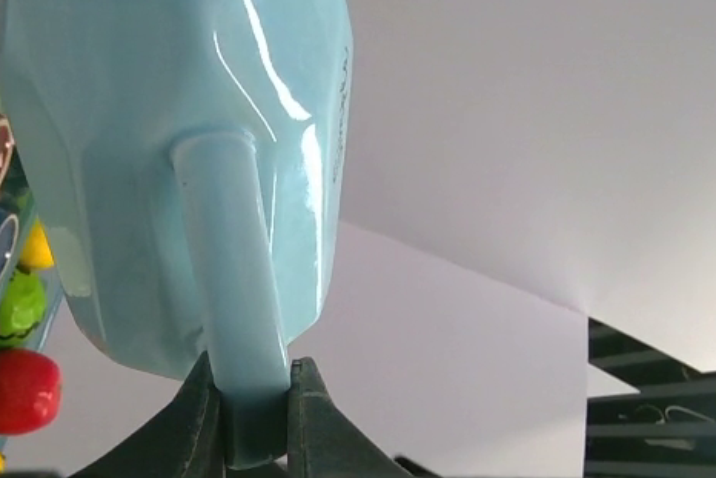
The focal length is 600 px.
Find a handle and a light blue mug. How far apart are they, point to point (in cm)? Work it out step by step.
Handle: at (214, 163), depth ≈ 10.7 cm
Light blue mug: at (177, 54), depth ≈ 10.0 cm
Offset in the image plane ≈ 1.8 cm
Depth offset = 10.7 - 10.0 = 0.7 cm
Straight-line distance = √(offset in the image plane² + depth offset²) = √(1.8² + 0.7²) = 1.9 cm
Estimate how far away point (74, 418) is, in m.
0.83
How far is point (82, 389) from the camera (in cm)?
84.1
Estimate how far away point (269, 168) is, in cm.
11.8
